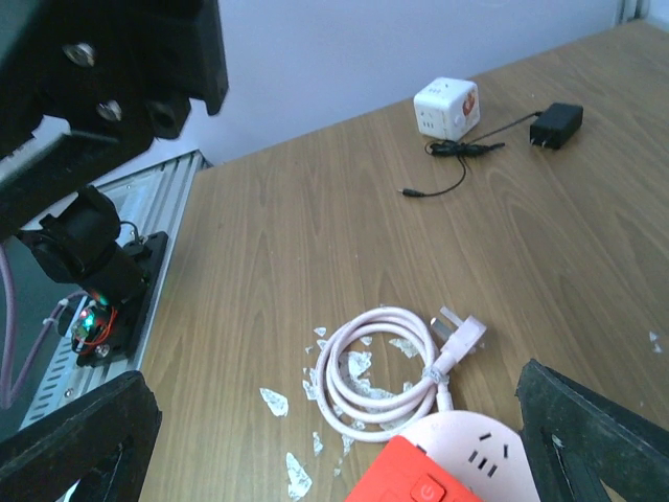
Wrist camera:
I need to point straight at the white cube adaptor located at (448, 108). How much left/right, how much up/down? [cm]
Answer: To center the white cube adaptor located at (448, 108) on the tool axis, the gripper moves 13.1cm right and 1.3cm up.
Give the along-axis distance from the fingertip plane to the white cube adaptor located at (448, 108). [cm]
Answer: The approach depth from the fingertips to the white cube adaptor located at (448, 108) is about 42.9cm.
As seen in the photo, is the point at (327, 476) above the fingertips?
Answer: No.
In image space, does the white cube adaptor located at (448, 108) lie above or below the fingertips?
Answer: In the shot, the white cube adaptor located at (448, 108) is above the fingertips.
